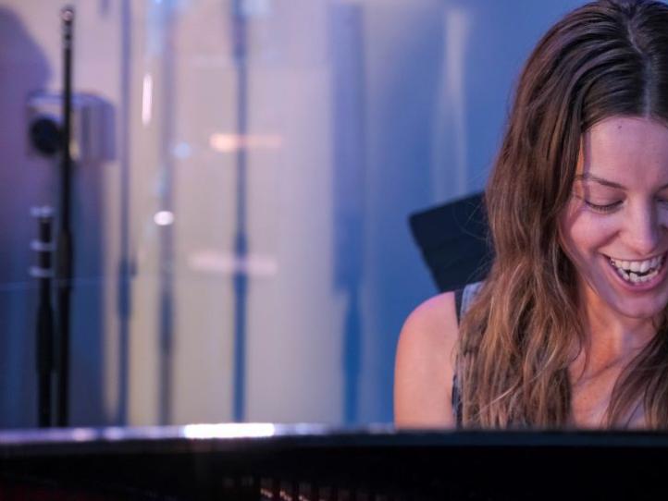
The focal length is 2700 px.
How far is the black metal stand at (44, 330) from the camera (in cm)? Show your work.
Edge pixels: (43, 206), (42, 427)
Real size ≈ 28.5 cm
Apparent size = √((43 − 42)² + (427 − 206)²) = 221 px
Depth = focal length × real size ÷ apparent size = 2700 × 28.5 ÷ 221 = 348.2 cm
